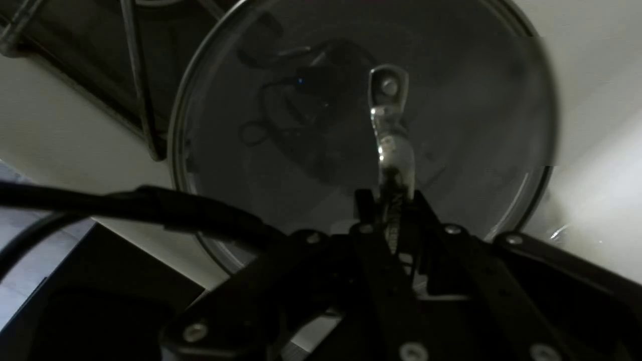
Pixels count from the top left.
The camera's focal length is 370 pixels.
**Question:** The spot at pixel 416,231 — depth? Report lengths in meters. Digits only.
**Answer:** 0.146

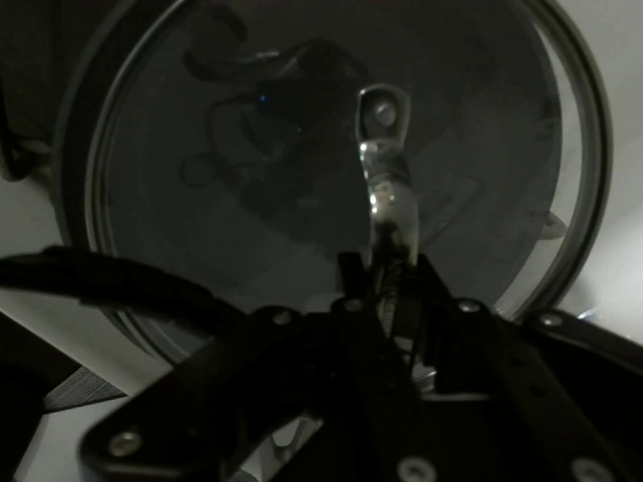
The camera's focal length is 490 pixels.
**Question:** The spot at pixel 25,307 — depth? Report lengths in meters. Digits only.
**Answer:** 0.276

